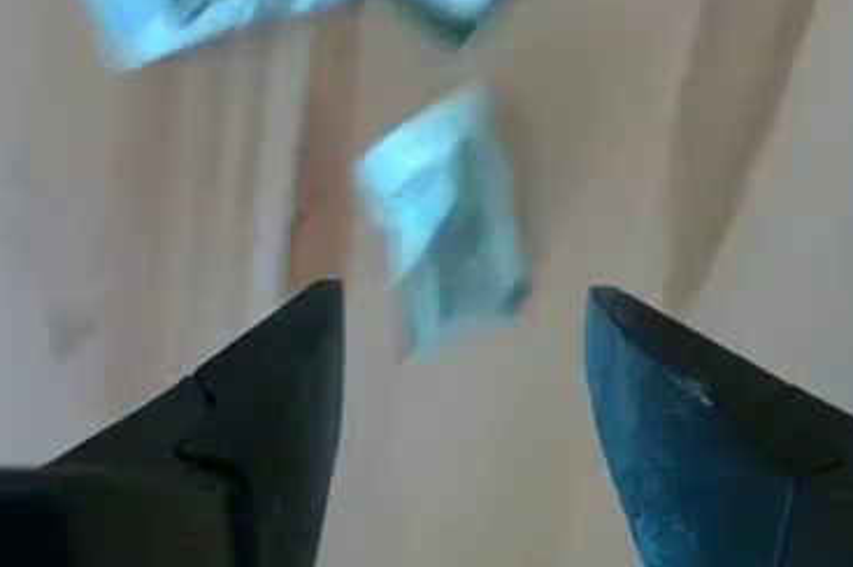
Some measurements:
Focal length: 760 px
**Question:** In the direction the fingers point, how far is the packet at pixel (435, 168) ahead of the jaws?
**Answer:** 8.1 cm.

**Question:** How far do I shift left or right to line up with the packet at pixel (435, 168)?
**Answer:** 0.3 cm left.

